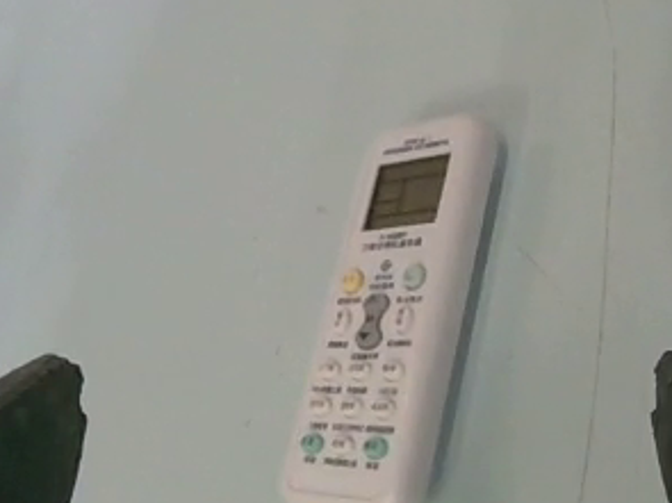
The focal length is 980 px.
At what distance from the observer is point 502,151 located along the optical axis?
32.7cm

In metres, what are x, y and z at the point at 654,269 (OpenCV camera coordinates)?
(0.088, 0.005, 0.267)

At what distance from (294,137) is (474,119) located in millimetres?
113

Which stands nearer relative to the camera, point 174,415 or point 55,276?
point 174,415

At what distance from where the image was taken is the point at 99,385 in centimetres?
42.7

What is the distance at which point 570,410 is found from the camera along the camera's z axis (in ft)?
0.870

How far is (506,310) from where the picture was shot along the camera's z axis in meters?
0.296

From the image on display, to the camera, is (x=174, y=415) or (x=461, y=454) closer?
(x=461, y=454)

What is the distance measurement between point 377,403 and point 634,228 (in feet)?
0.295

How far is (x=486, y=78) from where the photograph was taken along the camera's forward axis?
0.348 meters

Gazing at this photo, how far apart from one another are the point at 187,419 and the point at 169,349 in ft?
0.130

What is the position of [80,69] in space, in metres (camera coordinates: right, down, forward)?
(-0.151, -0.108, 0.589)

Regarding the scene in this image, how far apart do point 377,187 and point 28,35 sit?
426mm

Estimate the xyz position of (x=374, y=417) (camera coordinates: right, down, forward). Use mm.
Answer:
(12, 49, 286)

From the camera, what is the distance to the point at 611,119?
11.87 inches

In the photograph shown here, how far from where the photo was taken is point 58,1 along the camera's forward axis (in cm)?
66.6

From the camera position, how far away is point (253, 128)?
1.429 feet

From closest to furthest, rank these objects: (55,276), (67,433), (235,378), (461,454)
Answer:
(67,433) → (461,454) → (235,378) → (55,276)

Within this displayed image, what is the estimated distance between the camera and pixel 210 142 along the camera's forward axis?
0.454 meters

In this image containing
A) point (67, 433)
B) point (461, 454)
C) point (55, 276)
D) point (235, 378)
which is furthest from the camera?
point (55, 276)

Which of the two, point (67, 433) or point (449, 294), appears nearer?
point (67, 433)

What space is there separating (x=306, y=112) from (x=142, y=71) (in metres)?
0.155

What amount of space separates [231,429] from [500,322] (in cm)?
11.5
